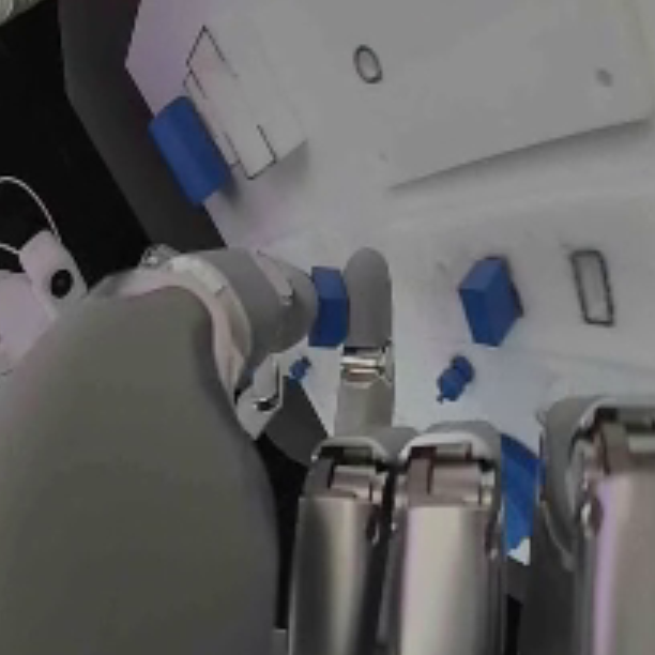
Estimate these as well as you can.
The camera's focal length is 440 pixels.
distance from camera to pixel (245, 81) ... 193 millimetres
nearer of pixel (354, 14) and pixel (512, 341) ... Pixel (354, 14)
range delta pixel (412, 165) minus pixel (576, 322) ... 22 millimetres
